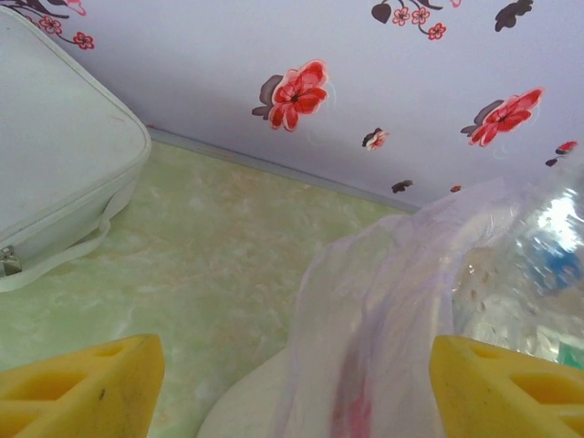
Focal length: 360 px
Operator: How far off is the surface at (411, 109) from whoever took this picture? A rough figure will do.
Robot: About 53 centimetres
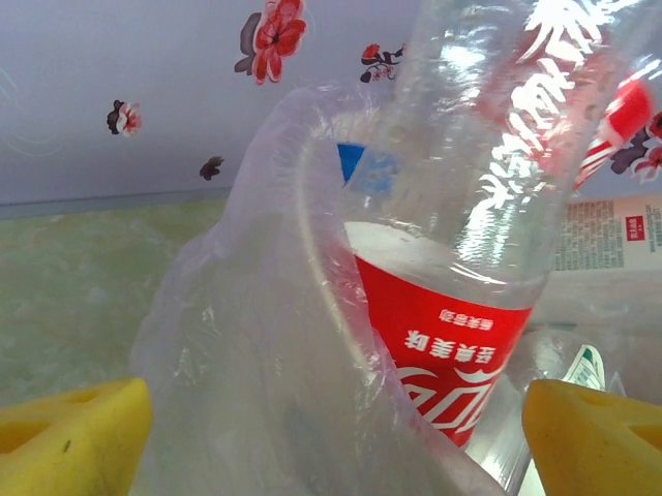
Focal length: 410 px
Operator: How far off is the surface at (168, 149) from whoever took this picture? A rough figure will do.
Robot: About 51 centimetres
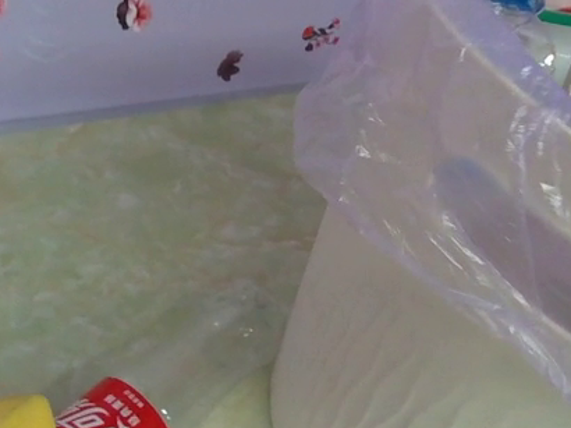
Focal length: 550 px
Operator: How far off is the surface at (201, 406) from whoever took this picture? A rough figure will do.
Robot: About 37 centimetres
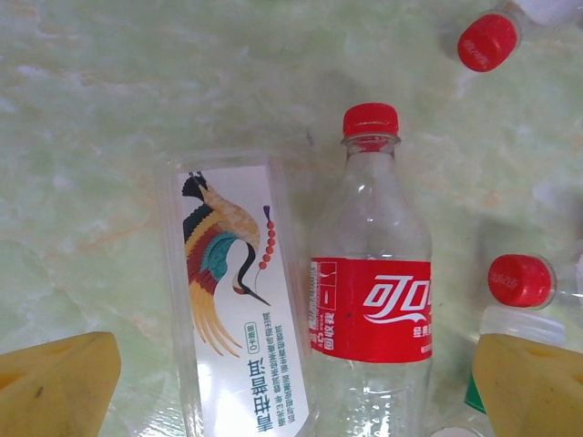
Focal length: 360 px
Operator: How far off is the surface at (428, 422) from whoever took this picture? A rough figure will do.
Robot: About 22 centimetres
